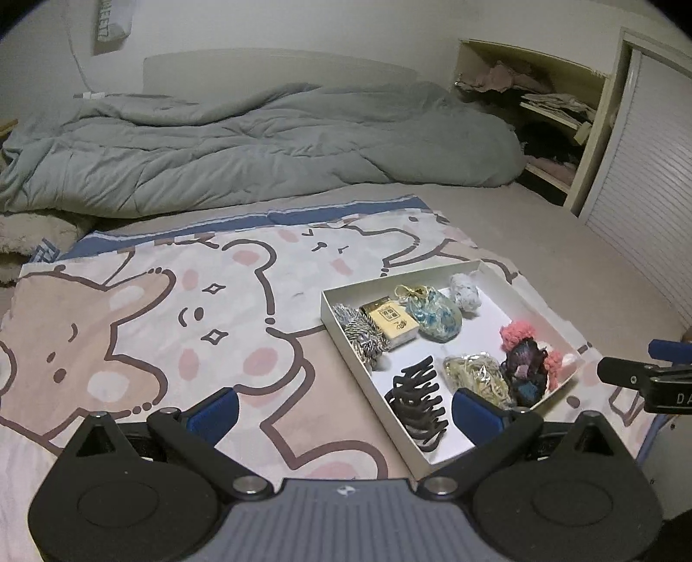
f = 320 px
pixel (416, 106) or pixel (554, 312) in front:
pixel (554, 312)
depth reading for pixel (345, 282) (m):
0.536
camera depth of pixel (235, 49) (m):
0.828
